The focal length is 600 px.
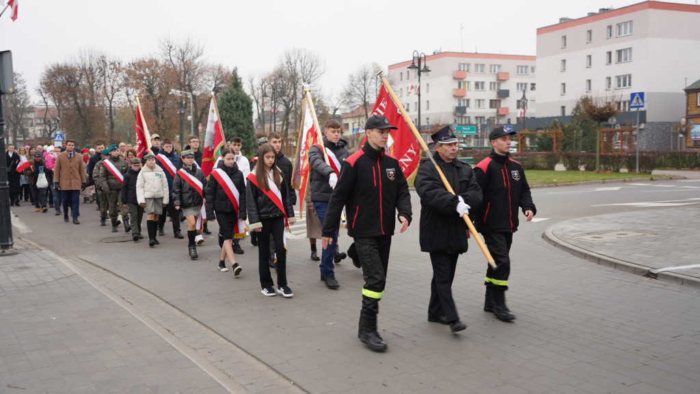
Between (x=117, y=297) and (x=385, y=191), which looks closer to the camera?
(x=385, y=191)

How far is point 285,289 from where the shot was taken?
23.3 feet

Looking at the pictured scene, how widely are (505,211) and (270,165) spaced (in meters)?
2.95

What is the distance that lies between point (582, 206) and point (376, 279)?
1306cm

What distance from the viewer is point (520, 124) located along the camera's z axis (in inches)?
2990

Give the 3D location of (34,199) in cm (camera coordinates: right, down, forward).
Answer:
(-1019, 8, 1947)

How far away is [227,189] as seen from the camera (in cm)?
838

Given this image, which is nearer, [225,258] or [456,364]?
[456,364]

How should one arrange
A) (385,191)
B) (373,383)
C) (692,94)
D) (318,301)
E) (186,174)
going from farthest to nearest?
(692,94) → (186,174) → (318,301) → (385,191) → (373,383)

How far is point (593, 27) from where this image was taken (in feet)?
214

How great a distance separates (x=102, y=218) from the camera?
14.4 meters

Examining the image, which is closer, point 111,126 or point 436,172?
point 436,172

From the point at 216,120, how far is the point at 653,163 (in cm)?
2274

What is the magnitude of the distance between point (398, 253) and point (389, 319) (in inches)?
155

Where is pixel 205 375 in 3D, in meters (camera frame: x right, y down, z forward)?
(-1.11, 1.37, 4.64)

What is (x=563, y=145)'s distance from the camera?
136 ft

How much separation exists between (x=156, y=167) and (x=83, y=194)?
1118 cm

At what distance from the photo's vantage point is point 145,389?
4.35m

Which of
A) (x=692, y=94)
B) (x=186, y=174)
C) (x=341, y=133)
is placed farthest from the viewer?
(x=692, y=94)

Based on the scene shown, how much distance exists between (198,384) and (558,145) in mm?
39848

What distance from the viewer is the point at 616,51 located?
205 ft

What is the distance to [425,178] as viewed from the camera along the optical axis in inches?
221

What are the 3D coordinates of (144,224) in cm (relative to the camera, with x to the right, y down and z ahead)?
(-497, 67, 1459)
